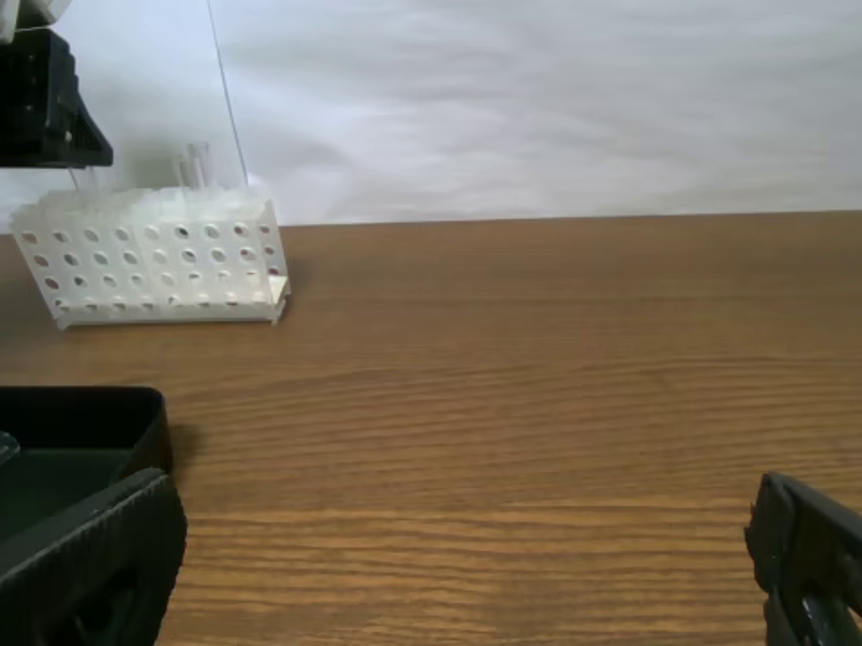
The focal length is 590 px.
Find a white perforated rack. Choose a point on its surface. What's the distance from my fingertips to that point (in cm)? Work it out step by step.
Where the fingertips would meet: at (469, 503), depth ≈ 9.8 cm
White perforated rack: at (146, 257), depth ≈ 43.5 cm
Forward = object depth - fingertip depth = 43.5 - 9.8 = 33.7 cm
Right of the fingertips ≈ -24.0 cm
Down from the fingertips ≈ -8.2 cm
Straight-line distance = √(forward² + right² + down²) = √(33.7² + (-24.0)² + (-8.2)²) = 42.2 cm
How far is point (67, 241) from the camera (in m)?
0.427
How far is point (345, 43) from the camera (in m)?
0.533
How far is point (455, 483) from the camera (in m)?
0.319
